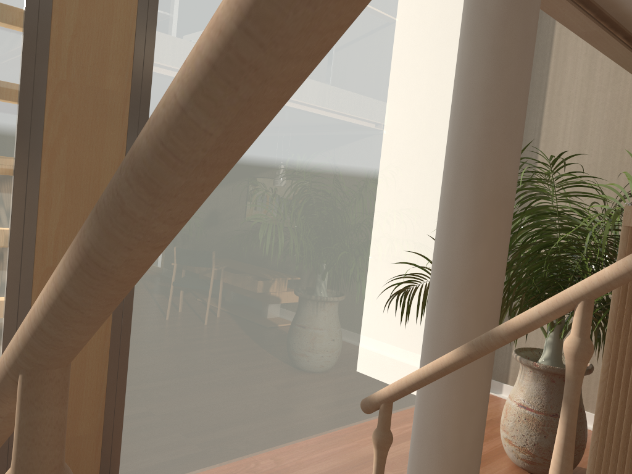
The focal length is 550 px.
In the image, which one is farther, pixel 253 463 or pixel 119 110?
pixel 253 463

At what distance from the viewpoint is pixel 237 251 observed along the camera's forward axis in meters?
3.06

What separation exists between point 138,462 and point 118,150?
62.0 inches

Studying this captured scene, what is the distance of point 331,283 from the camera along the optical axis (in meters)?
3.61

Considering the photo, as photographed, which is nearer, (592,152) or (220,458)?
(220,458)

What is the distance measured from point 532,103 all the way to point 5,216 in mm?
4210

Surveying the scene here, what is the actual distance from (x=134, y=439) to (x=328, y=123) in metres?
2.10

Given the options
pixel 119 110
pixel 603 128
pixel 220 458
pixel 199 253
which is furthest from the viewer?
pixel 603 128

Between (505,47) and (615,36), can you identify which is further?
(615,36)

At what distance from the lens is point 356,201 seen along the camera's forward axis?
3.67 m

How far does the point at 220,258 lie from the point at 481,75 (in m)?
1.90

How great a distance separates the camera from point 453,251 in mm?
1473

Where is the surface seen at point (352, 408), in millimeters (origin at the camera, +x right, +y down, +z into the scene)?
(258, 1227, 3906)

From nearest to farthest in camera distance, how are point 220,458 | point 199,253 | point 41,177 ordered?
point 41,177
point 199,253
point 220,458

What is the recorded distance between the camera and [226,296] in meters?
3.04

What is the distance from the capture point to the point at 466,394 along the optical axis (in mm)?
1476

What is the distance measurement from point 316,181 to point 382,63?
97 centimetres

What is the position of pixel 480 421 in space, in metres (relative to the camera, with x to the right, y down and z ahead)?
(0.45, 0.51, 1.50)

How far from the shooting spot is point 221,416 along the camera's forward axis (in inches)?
123

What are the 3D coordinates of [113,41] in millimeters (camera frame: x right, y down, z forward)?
(-904, -873, 2439)

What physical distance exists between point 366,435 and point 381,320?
31.8 inches

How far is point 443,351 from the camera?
1488 millimetres

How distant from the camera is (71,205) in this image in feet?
7.88
